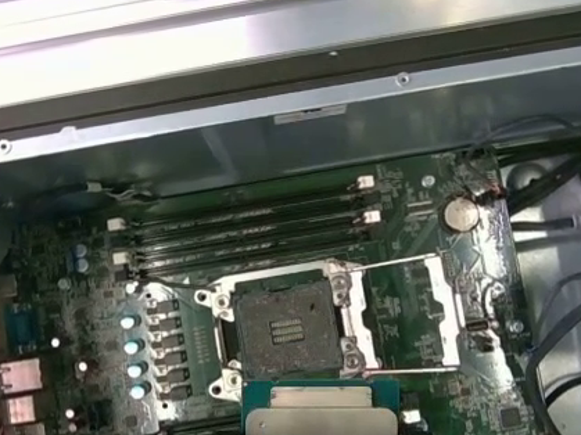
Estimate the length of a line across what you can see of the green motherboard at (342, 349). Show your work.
True size ≈ 28.3 cm
Opposite edges: (45, 385), (527, 327)
Size in the image = √((527 - 45)² + (385 - 327)²) = 485 px
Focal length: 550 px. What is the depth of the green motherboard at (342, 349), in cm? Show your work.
Depth = focal length · true size / size in the image = 550 · 28.3 / 485 = 32.1 cm
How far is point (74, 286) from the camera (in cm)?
33.2
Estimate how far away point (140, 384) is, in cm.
32.3
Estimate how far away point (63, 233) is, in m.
0.334
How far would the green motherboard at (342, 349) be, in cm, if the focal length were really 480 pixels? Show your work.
Depth = focal length · true size / size in the image = 480 · 28.3 / 485 = 28.0 cm
